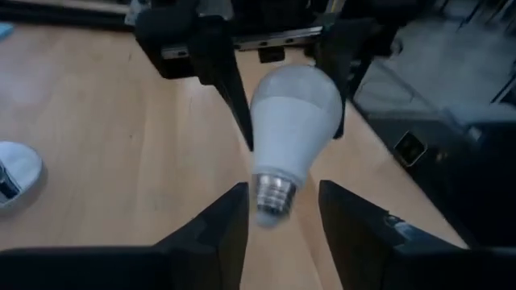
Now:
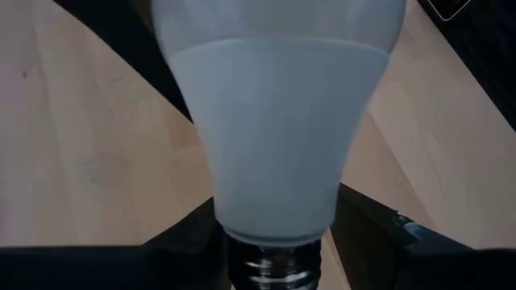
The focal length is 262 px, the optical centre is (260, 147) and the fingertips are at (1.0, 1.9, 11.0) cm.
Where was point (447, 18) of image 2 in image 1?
[409, 165]
